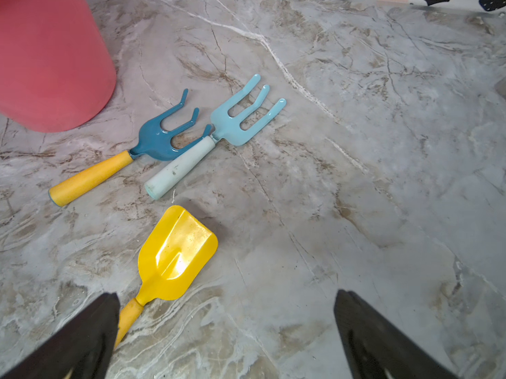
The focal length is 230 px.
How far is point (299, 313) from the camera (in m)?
0.249
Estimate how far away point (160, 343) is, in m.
0.242
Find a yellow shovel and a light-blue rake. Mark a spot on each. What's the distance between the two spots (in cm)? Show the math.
Yellow shovel: pixel (176, 253), depth ≈ 26.3 cm
Light-blue rake: pixel (236, 125), depth ≈ 32.4 cm
Offset in the image plane ≈ 16.4 cm
Depth offset = 32.4 − 26.3 = 6.1 cm
Distance = √(offset in the image plane² + depth offset²) = √(16.4² + 6.1²) = 17.5 cm
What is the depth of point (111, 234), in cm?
28.3
